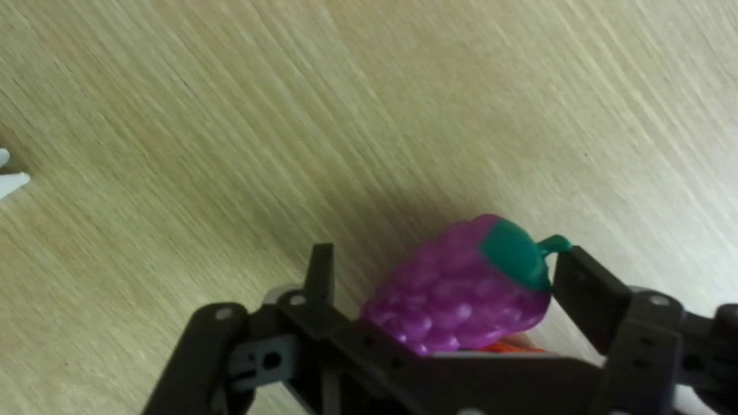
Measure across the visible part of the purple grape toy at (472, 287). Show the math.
Real size: about 4.1 cm
Opposite edges: (428, 241), (516, 333)
Size in the image = sqrt((516 - 428)^2 + (333 - 241)^2) = 127 px
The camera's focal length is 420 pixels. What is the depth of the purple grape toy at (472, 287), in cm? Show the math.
Distance from the camera = focal length * real size / size in the image = 420 * 4.1 / 127 = 13.6 cm
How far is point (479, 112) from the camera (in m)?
0.168
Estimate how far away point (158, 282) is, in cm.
17.0
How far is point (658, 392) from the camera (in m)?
0.075
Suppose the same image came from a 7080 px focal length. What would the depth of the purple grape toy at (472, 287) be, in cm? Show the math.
Distance from the camera = focal length * real size / size in the image = 7080 * 4.1 / 127 = 228.6 cm
